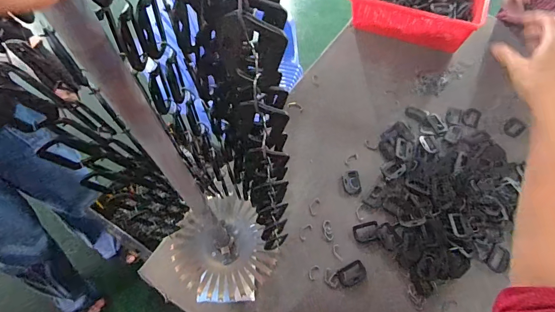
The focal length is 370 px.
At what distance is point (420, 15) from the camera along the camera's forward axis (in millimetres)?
1016

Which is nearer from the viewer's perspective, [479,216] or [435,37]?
[479,216]

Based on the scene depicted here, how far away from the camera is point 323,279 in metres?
0.774

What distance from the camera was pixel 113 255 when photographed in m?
1.372

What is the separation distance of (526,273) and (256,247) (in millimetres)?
484

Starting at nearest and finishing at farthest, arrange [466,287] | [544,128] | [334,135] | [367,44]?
[544,128], [466,287], [334,135], [367,44]

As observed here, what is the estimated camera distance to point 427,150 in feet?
2.980

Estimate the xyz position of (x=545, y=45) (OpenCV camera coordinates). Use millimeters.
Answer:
(295, -121, 394)

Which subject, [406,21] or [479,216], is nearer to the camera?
[479,216]

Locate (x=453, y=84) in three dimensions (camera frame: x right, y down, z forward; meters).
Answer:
(0.498, -0.201, 1.020)

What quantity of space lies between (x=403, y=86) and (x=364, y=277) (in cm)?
55.7

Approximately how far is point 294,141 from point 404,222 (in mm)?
328

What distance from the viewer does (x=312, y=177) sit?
88.1cm

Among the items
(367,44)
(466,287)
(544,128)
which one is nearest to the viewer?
(544,128)

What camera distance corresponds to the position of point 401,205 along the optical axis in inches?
33.00

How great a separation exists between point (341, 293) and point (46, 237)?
0.871 metres

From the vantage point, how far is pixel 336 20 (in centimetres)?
198.1

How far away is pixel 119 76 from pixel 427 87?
0.938m

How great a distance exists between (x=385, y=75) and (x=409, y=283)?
591 mm

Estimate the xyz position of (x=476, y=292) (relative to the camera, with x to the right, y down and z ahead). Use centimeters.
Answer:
(41.1, 28.2, 73.1)

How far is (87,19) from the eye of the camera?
0.224 metres

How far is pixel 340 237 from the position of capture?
2.680ft

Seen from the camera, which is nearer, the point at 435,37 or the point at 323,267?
the point at 323,267
